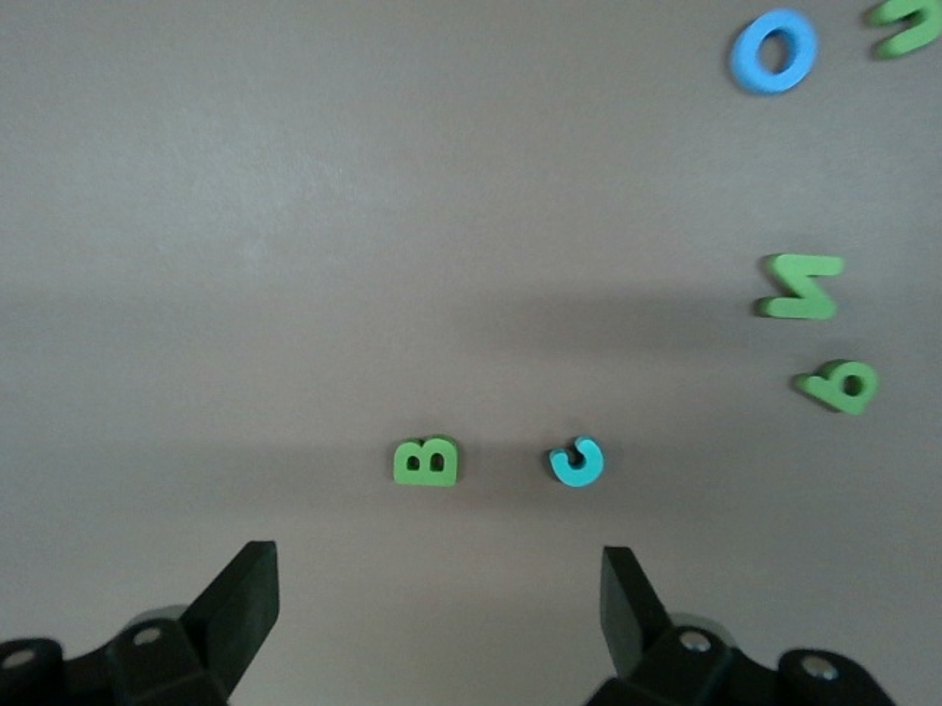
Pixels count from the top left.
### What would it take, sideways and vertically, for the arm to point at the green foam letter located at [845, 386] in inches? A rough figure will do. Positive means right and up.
(8, 1)

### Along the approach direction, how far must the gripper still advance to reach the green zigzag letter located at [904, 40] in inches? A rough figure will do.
4

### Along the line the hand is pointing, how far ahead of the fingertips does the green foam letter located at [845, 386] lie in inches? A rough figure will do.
5

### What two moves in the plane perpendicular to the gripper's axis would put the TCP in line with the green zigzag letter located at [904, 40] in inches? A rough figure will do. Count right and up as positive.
(8, 8)

